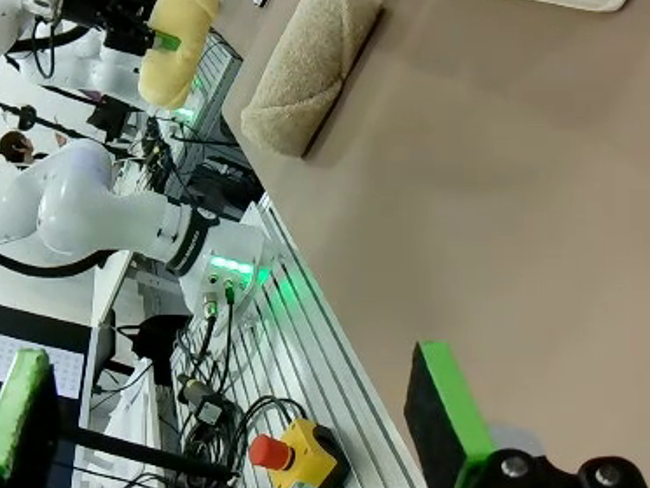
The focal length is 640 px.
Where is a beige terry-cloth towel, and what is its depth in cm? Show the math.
Location: (306, 70)
Edge pixels: (274, 50), (341, 84)
Span in pixels = sqrt((341 - 274)**2 + (84 - 50)**2) = 75 px
True span ~ 8.7 cm
Depth = focal length * true span / span in pixels = 640 * 8.7 / 75 = 74.2 cm
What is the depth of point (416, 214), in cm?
50.7
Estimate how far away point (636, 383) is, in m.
0.27
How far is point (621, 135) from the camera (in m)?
0.33
